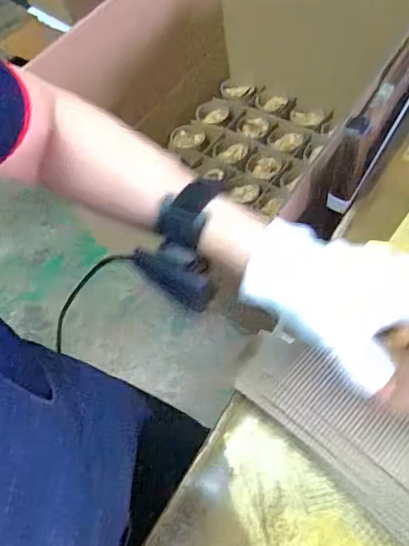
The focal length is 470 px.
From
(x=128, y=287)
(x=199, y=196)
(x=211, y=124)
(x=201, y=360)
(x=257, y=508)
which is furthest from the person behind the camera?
(x=128, y=287)

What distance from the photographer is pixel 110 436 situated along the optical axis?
45.6 centimetres

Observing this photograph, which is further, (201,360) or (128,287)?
(128,287)

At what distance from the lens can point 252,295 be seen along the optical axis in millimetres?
339

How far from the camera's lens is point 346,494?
428mm

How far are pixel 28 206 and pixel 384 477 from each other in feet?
5.043

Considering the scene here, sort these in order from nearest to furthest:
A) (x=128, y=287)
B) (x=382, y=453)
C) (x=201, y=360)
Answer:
1. (x=382, y=453)
2. (x=201, y=360)
3. (x=128, y=287)

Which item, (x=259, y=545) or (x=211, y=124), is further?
(x=211, y=124)

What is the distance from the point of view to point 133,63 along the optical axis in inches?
49.13

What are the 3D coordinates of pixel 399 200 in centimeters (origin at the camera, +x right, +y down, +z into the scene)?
(26.2, -9.7, 60.3)

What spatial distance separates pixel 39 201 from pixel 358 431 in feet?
4.885

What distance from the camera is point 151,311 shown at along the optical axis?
1524mm

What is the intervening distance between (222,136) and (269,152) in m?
0.125

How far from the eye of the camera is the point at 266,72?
1175mm

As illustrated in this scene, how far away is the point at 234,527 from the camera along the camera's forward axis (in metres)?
0.432

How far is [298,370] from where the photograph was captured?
0.427m

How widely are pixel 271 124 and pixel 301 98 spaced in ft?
0.384

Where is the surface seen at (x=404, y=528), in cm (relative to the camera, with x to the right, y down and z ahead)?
(17.1, 21.8, 38.1)

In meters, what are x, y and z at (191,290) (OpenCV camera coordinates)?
(-0.009, 0.014, 0.379)

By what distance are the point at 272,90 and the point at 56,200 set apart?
2.837ft

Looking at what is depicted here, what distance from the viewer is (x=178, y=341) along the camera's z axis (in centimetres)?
145.7

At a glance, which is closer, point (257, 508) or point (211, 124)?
point (257, 508)

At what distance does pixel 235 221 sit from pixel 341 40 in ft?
2.818
